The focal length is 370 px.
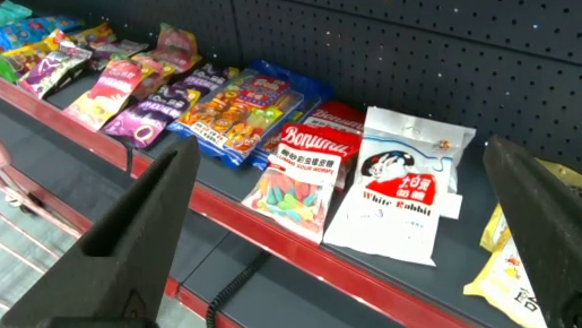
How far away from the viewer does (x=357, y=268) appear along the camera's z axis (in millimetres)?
465

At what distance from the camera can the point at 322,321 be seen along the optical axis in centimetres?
80.0

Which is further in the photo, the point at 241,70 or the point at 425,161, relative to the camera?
the point at 241,70

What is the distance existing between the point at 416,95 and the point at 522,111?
0.159 meters

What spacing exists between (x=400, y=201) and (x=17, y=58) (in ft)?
2.873

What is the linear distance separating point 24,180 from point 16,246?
18.8cm

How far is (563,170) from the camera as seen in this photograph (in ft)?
1.712

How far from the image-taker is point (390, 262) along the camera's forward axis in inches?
18.00

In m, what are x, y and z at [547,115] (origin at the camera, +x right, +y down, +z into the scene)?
(0.367, -0.069, 0.509)

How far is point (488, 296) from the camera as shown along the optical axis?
40.8 cm

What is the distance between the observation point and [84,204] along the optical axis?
1040mm

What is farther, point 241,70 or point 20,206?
point 20,206

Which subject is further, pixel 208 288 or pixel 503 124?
pixel 208 288

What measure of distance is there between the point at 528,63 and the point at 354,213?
0.308 metres

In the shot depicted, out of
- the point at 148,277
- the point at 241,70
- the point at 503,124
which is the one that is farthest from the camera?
the point at 241,70

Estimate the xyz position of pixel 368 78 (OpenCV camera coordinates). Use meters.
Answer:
(0.138, -0.148, 0.640)

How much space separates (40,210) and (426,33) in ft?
3.414

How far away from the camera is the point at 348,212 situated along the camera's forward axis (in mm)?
492

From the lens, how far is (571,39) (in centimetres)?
43.6

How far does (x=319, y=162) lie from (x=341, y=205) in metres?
0.071

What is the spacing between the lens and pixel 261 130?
0.606 meters

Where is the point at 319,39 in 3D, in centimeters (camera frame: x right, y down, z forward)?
(5.1, -21.7, 64.4)

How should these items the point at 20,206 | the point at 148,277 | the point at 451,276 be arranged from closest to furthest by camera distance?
the point at 148,277
the point at 451,276
the point at 20,206
